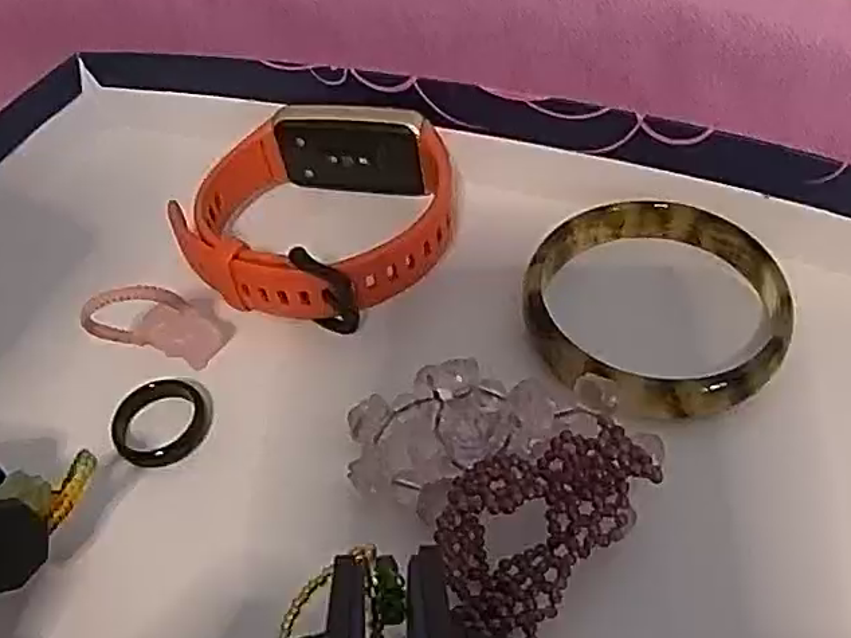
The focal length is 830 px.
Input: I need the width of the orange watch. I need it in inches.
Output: Approx. 2.6 in
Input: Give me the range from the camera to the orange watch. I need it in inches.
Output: Approx. 8.4 in
